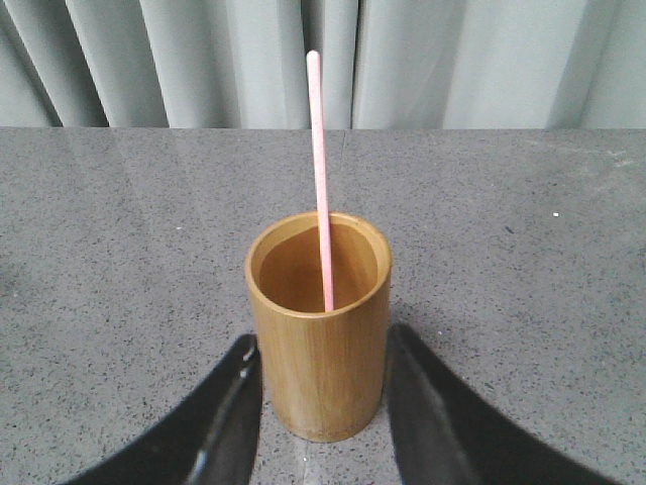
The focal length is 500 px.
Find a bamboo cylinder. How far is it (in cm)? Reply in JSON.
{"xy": [324, 358], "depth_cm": 25.8}
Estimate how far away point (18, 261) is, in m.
0.472
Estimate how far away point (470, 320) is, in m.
0.395
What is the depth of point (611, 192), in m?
0.509
